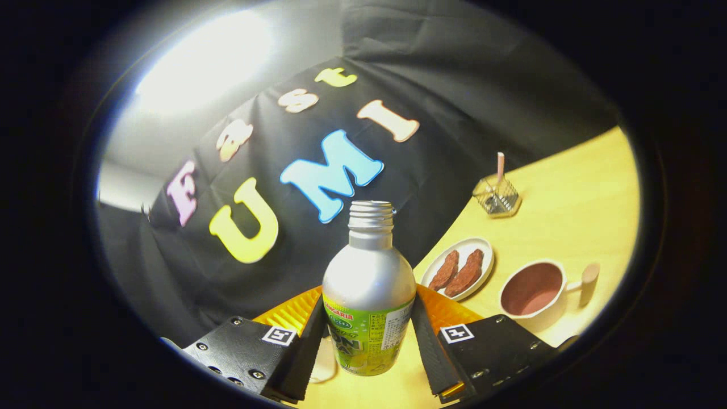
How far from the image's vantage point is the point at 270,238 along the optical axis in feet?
1.920

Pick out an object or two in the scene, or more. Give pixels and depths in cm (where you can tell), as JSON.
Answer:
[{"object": "cup", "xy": [533, 292]}, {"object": "uncapped bottle", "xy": [368, 295], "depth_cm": 9.0}, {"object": "pale wooden tabletop", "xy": [573, 199]}, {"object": "orange coaster", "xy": [296, 311], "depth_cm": 9.2}, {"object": "glass holder", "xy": [496, 196]}]

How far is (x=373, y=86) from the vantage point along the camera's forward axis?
2.545 ft

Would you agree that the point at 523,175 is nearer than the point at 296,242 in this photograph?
Yes

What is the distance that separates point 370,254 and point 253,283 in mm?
674

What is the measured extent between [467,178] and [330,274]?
2.497 ft

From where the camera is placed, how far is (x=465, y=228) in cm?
53.3

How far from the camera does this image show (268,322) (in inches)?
2.95

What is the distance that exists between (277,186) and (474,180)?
2.597 ft

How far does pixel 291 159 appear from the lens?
65.0 centimetres

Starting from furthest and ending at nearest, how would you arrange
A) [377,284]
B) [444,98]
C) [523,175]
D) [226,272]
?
[444,98], [226,272], [523,175], [377,284]

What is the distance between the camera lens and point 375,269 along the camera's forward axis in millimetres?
98

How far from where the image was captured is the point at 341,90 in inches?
29.65

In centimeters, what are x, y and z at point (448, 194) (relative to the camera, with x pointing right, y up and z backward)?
(30.8, 7.6, -67.0)

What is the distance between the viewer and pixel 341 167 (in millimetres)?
657

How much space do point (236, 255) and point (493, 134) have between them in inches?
47.85

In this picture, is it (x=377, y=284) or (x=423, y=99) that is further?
(x=423, y=99)

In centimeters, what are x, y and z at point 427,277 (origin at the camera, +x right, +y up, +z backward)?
(12.6, -16.2, -36.5)
